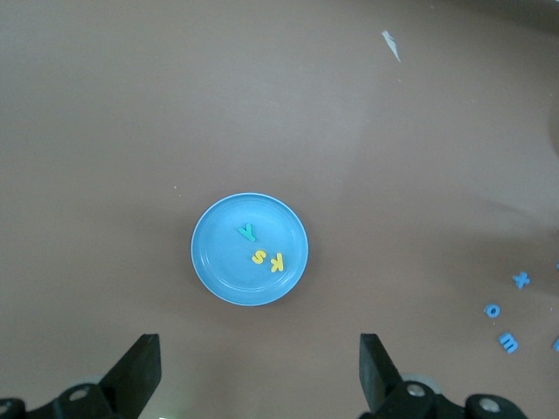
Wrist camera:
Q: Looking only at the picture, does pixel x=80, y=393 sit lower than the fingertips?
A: yes
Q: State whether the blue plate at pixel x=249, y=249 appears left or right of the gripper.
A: left
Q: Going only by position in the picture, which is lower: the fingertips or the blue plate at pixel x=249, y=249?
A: the fingertips
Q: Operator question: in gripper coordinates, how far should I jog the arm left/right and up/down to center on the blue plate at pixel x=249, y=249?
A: left: 1.9 inches; down: 1.5 inches
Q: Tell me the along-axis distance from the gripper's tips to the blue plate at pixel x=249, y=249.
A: 16.9 inches
